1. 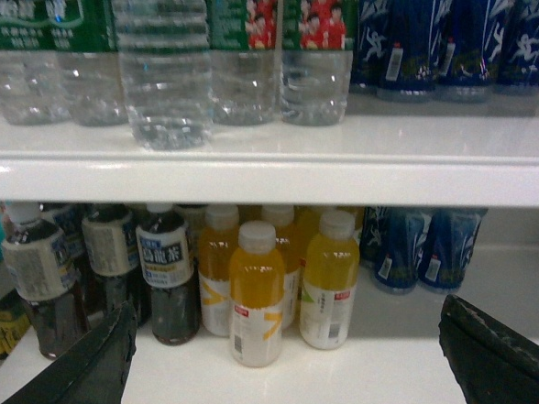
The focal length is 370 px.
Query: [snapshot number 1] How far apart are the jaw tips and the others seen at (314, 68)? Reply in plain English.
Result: Roughly 0.268 m.
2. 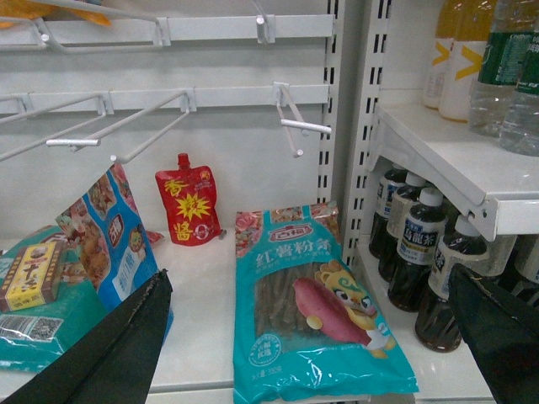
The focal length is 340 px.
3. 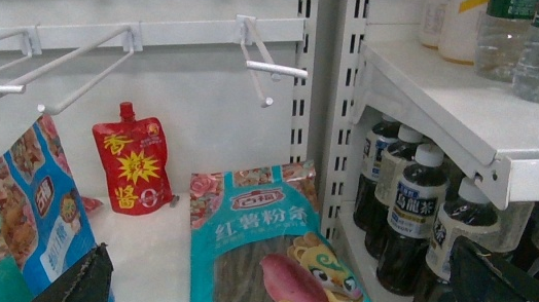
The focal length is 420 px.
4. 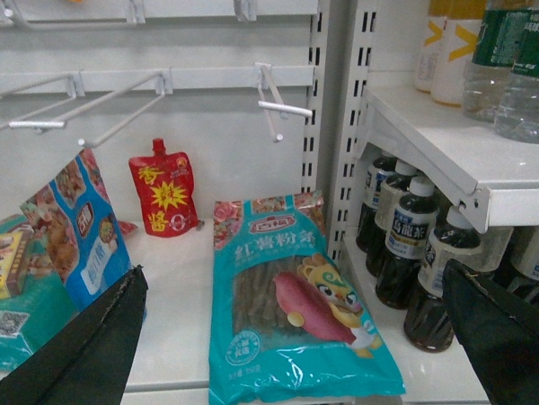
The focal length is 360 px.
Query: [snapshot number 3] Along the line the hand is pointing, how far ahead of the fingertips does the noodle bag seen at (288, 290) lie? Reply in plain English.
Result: About 0.237 m.
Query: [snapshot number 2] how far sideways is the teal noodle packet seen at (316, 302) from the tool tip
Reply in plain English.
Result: That's 0.045 m to the right.
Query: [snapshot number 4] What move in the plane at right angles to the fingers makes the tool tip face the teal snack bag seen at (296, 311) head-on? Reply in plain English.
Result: Approximately 0.037 m to the right and 0.261 m down.
